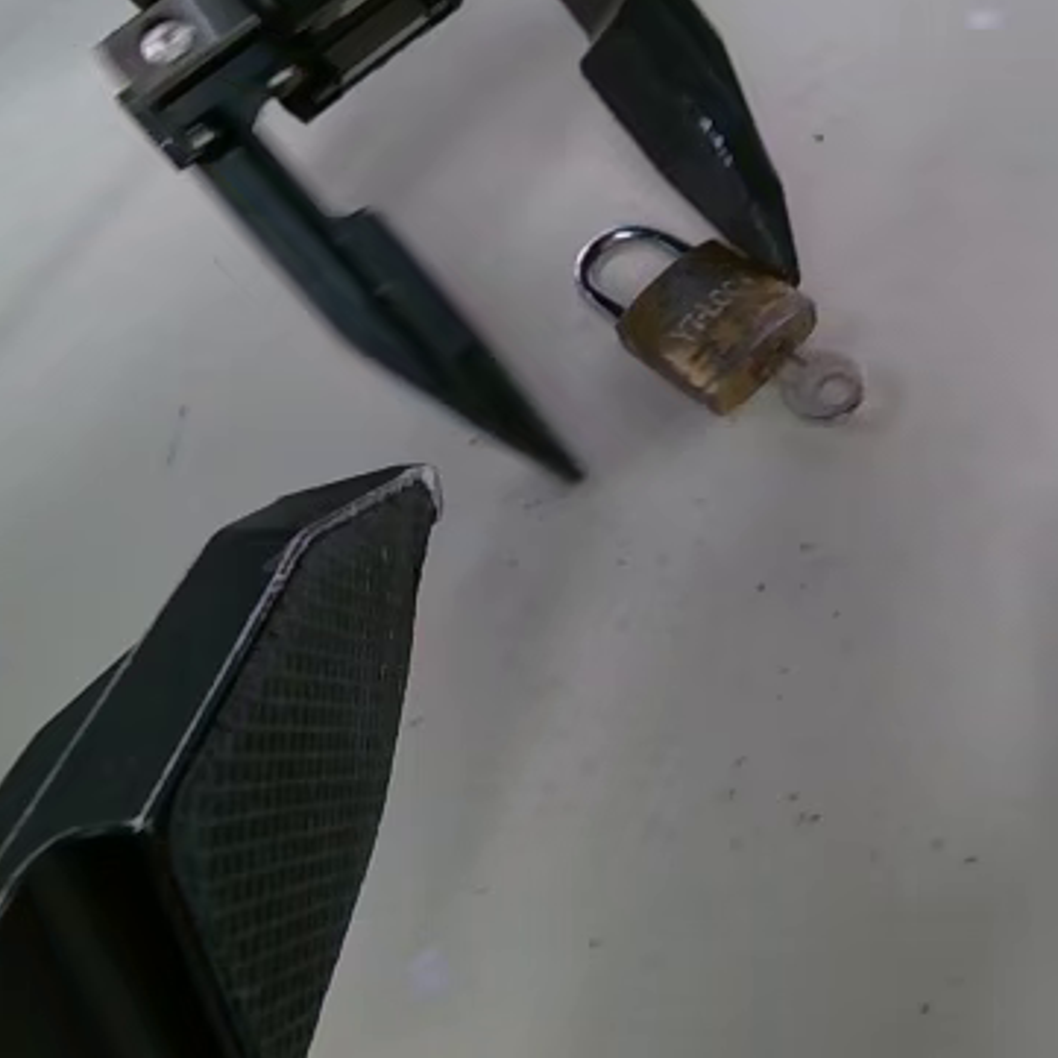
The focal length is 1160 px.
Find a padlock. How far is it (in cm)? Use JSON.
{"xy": [719, 320], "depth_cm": 17.2}
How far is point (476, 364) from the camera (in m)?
0.160
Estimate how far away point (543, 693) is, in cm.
15.6
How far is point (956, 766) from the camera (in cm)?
14.0
